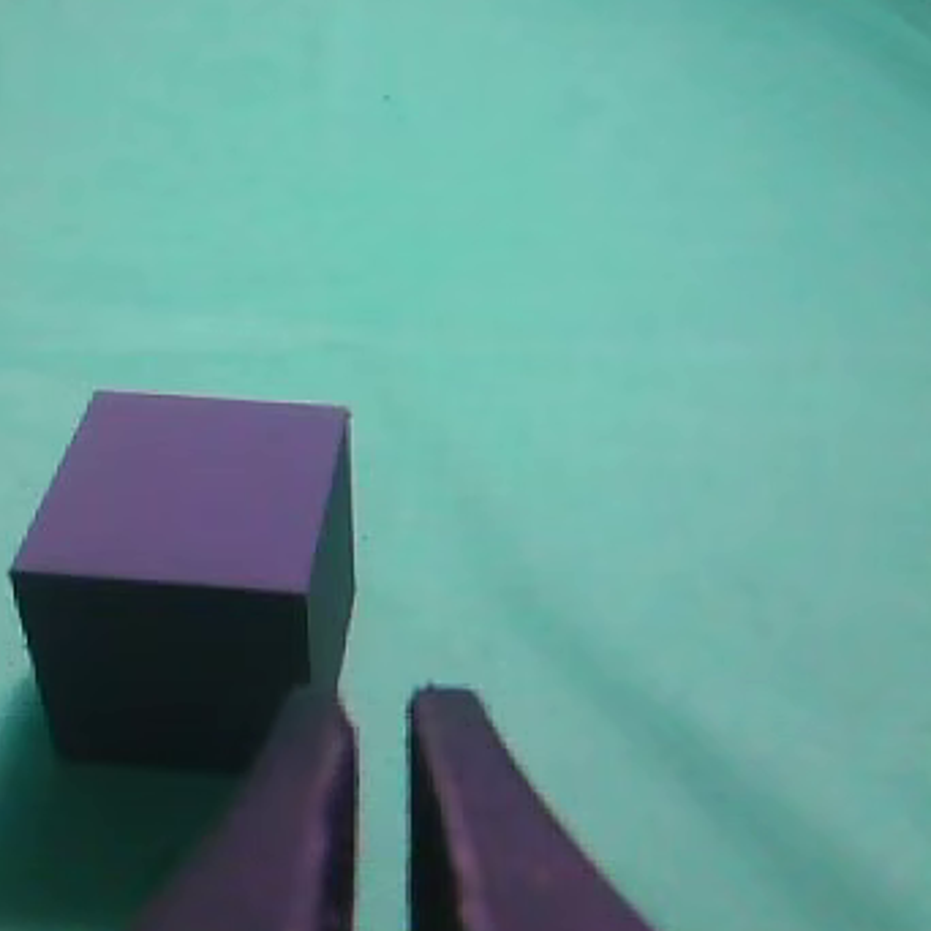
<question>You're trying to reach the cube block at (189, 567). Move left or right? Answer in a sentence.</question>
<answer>Aligning the TCP with the cube block at (189, 567) requires a shift to the left.</answer>
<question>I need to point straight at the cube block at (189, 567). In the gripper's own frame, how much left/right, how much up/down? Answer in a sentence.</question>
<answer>To center the cube block at (189, 567) on the tool axis, the gripper moves 3.1 centimeters left and 5.7 centimeters down.</answer>
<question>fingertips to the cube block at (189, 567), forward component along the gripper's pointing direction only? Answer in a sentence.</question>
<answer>Ignoring sideways offset, the cube block at (189, 567) is ahead of the fingertips along the approach axis by 11.0 centimeters.</answer>
